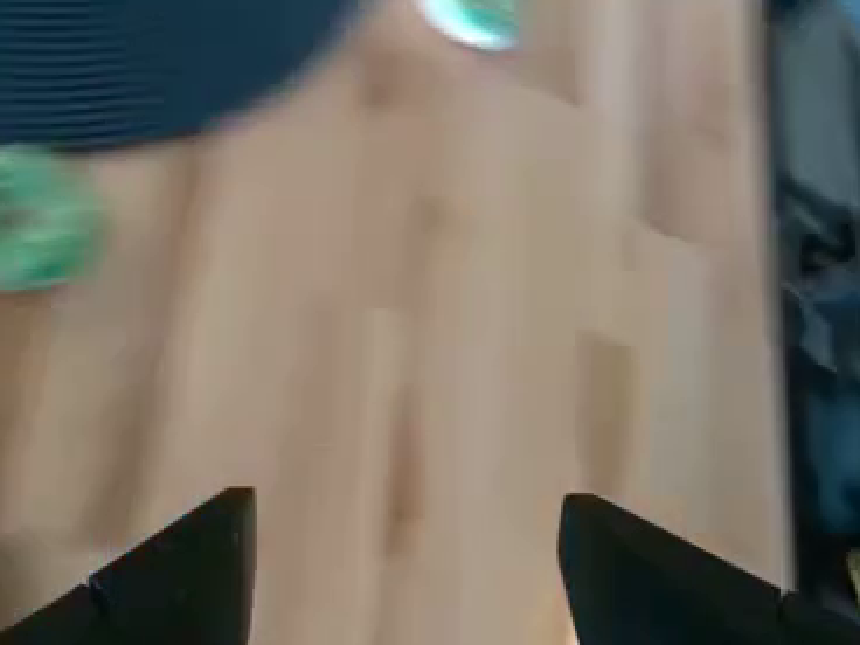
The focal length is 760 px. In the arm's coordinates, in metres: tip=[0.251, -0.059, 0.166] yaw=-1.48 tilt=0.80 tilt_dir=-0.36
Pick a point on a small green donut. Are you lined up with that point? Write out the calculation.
Small green donut: pixel (19, 216)
Spot straight below the gripper: (187, 616)
Error right in the image: about -0.069 m
Error up in the image: about 0.125 m
Image right, in the arm's axes = (cos(yaw), sin(yaw)) = (cos(-1.48), sin(-1.48)) = (0.091, -0.996)
Image up, in the arm's axes = (-sin(yaw), cos(yaw)) = (0.996, 0.091)
Move = error right * image right + error up * image up = -0.069 * (0.091, -0.996) + 0.125 * (0.996, 0.091) = (0.118, 0.080) m
Goal = tip + move = (0.251, -0.059) + (0.118, 0.080) = (0.369, 0.021) m
Length of the move = sqrt(0.118^2 + 0.080^2) = 0.143 m
Lined up (within 0.02 m)? 0.143 >= 0.02, so no
